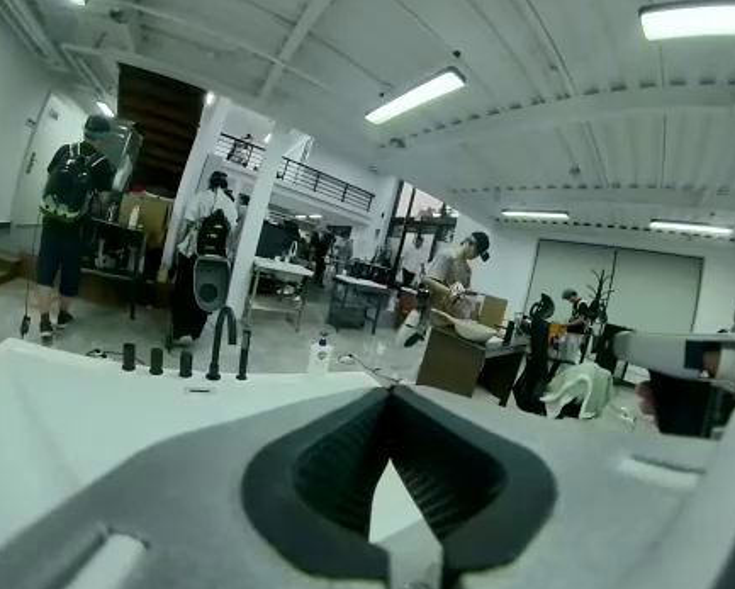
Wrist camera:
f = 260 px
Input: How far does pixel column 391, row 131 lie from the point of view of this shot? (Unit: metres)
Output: That's 2.91 m.
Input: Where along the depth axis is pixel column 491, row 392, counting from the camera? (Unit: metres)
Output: 2.05 m.
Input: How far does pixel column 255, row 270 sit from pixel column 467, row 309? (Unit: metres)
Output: Close to 2.36 m.
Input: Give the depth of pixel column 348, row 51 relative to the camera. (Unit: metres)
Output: I'd estimate 1.64 m.
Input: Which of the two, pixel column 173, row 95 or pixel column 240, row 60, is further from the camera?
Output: That's pixel column 173, row 95.
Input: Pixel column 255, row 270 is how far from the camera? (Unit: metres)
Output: Approximately 2.90 m.
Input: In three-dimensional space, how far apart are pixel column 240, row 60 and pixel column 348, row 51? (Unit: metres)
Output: I'd say 1.26 m.
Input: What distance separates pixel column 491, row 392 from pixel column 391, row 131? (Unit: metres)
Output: About 3.21 m.
